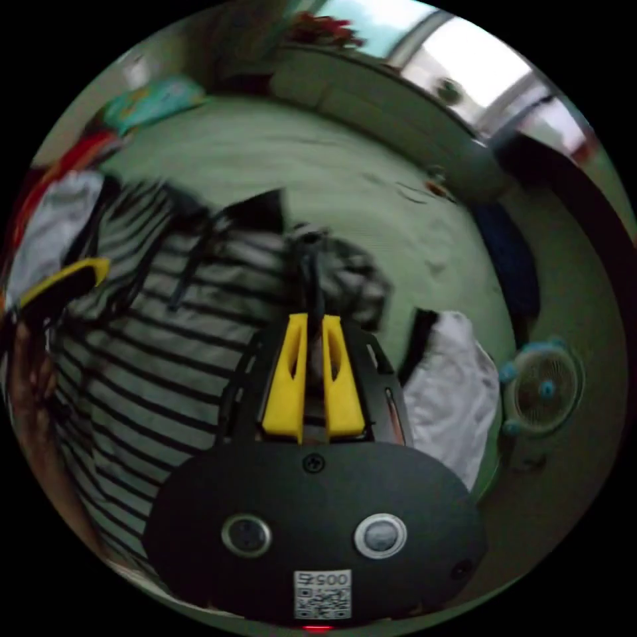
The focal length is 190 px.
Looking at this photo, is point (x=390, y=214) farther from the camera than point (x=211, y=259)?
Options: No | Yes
Yes
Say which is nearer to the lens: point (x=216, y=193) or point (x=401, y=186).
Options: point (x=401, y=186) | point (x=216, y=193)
point (x=216, y=193)
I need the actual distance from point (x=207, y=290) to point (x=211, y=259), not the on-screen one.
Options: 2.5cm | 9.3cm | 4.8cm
4.8cm
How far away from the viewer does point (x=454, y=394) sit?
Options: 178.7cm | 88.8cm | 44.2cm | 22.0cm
22.0cm
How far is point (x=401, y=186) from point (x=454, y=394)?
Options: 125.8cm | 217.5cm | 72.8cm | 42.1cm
72.8cm
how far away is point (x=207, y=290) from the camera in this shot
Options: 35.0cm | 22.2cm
22.2cm
